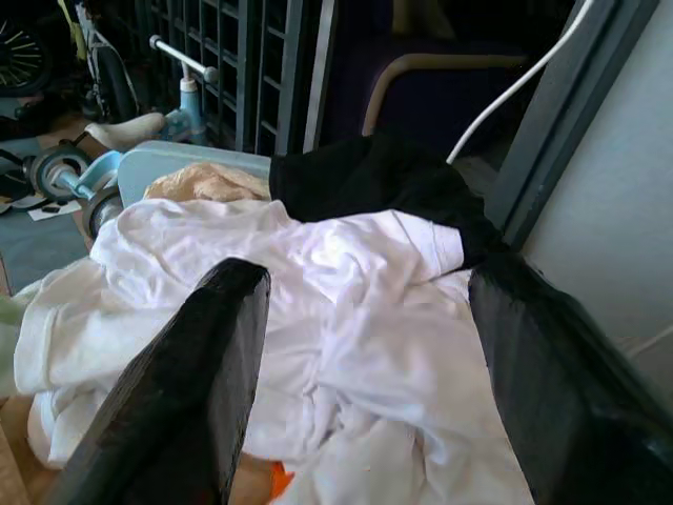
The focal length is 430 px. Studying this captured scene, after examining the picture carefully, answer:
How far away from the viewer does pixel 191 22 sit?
1362 mm

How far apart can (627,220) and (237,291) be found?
74.6cm

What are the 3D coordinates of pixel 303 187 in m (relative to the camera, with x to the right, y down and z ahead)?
(-0.028, -0.050, 0.355)

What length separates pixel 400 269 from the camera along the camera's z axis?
0.263 metres

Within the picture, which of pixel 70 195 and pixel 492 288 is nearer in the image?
pixel 492 288

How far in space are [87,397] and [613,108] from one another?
0.728 m

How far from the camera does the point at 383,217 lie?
31.0cm

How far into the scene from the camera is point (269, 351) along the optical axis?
21.7cm

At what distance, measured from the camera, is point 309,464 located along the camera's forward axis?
16.7 centimetres

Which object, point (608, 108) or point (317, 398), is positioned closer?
point (317, 398)

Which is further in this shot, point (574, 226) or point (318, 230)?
point (574, 226)

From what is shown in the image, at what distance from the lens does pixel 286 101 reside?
1.130m

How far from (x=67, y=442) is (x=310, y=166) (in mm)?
254

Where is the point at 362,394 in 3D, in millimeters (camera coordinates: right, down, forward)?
(10, 59, 173)

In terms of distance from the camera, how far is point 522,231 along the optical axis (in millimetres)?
757

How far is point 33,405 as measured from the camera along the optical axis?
0.723 ft

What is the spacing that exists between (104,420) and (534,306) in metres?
0.069

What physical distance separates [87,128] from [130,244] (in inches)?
39.89

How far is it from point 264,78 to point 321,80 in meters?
0.158

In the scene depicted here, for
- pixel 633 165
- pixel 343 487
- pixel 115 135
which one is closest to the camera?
pixel 343 487

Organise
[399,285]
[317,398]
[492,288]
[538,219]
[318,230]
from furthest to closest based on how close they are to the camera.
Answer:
[538,219] > [318,230] > [399,285] > [317,398] > [492,288]

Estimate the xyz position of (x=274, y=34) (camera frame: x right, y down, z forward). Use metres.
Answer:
(-0.162, -0.554, 1.103)

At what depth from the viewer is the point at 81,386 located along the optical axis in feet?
0.691
